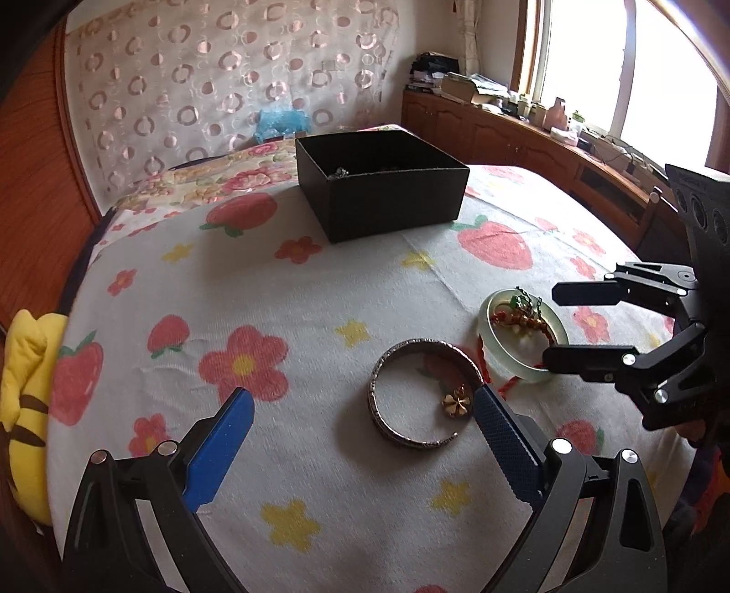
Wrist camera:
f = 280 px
1. How far back from the lens is the spot at pixel [497, 107]?
approximately 124.9 cm
2. The spot at pixel [246, 271] — depth?
approximately 19.6 cm
3. What's the camera-distance offset of the spot at pixel [394, 252] beyond the spot at pixel [235, 366]?
approximately 6.8 cm
4. Could you check if the spot at pixel [424, 293] is closer to the camera than 32 cm?
yes
5. Compare the spot at pixel [348, 344] with the spot at pixel [471, 284]: which one is closer to the camera?
the spot at pixel [348, 344]
